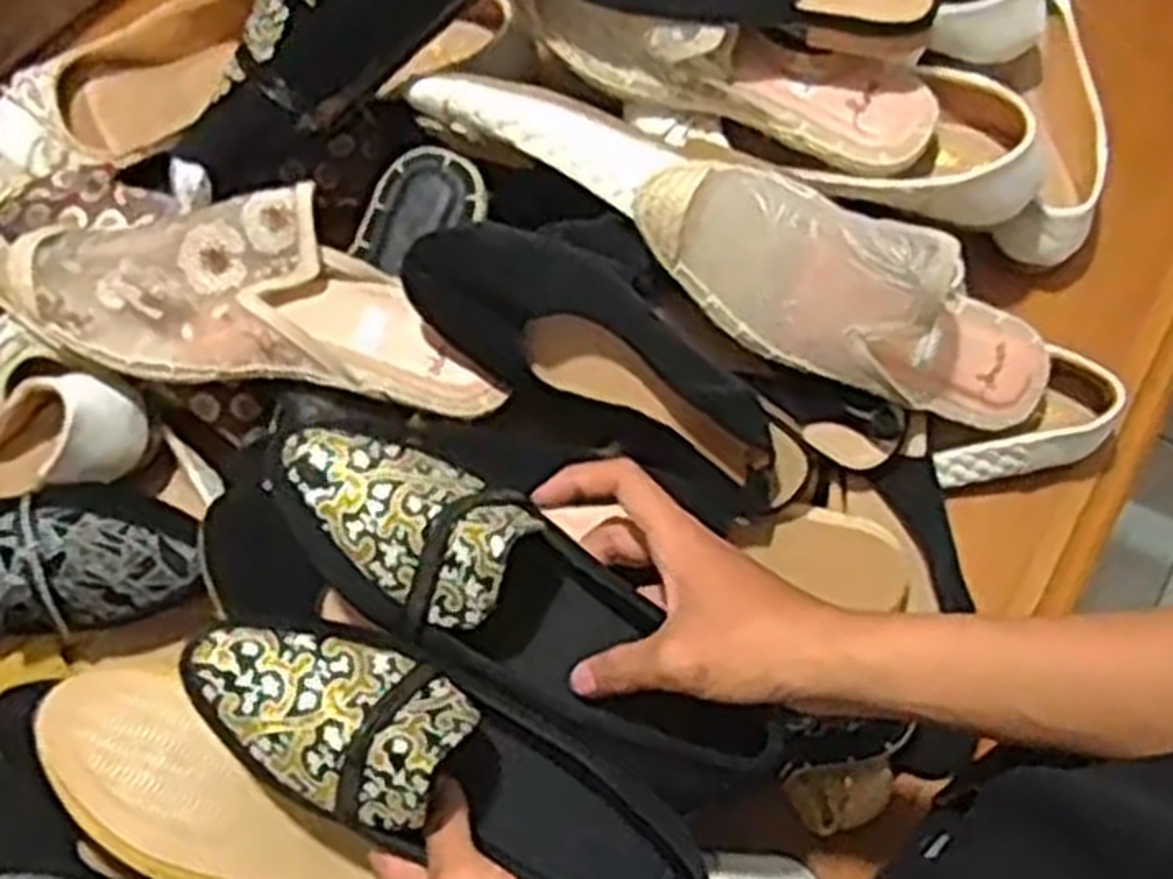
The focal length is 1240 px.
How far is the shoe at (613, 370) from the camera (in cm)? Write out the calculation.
Edge pixels: (427, 233), (787, 503)
True size across the view ≈ 23.6 cm
Size in the image = √((787 - 427)² + (503 - 233)²) = 450 px
Depth = focal length · true size / size in the image = 1240 · 23.6 / 450 = 65.0 cm
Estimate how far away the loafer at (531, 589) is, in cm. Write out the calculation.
Edge pixels: (290, 432), (733, 790)
True size across the view ≈ 25.1 cm
Size in the image = √((733 - 290)² + (790 - 432)²) = 570 px
Depth = focal length · true size / size in the image = 1240 · 25.1 / 570 = 54.6 cm
